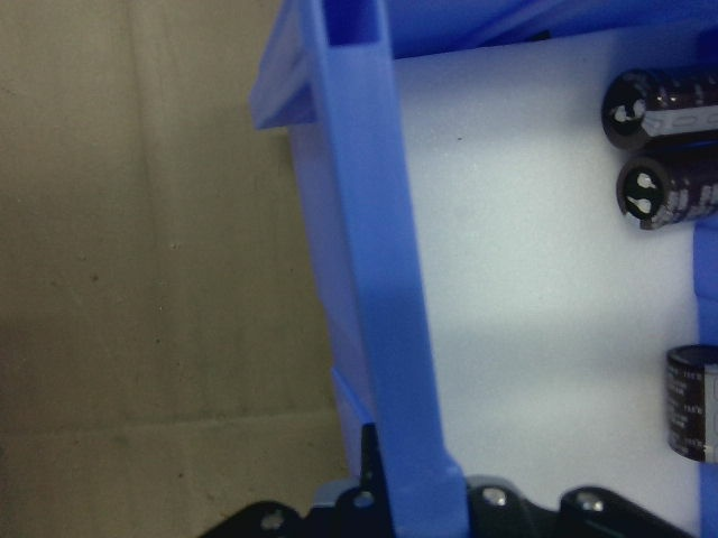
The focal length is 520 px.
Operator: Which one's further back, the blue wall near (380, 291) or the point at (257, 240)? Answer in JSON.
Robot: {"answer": "point at (257, 240)"}
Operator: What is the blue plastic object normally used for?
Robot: holding or storing small items
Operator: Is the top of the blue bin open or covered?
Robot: open
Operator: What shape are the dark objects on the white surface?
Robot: cylindrical
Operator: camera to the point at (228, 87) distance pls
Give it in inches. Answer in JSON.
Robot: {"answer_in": 9.0}
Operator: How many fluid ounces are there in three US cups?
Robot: There are 24 US fluid ounces in three US cups.
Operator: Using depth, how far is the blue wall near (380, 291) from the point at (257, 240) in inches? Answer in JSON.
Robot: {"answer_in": 6.4}
